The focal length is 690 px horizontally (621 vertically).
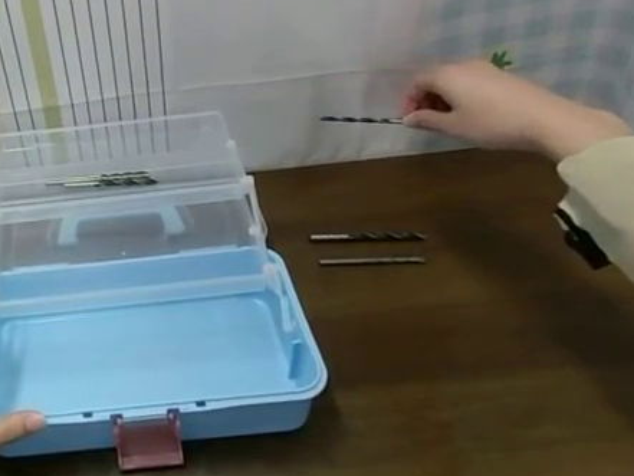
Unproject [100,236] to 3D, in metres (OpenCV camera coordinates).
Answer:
(-0.216, 0.004, 0.695)

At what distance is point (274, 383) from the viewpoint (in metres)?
0.614

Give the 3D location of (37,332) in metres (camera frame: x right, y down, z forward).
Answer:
(-0.248, 0.101, 0.611)

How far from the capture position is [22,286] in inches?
22.95

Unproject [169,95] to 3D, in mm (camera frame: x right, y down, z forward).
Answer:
(-146, -162, 702)

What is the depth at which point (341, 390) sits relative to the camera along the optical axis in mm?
634

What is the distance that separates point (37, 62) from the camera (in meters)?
0.622

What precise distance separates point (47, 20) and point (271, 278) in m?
0.335

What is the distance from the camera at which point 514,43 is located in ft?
2.517

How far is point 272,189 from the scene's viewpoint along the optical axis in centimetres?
78.5

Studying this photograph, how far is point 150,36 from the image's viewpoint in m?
0.645

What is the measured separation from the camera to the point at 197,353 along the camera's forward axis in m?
0.628

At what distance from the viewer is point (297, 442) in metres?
0.585

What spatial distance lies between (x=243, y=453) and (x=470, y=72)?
0.359 meters
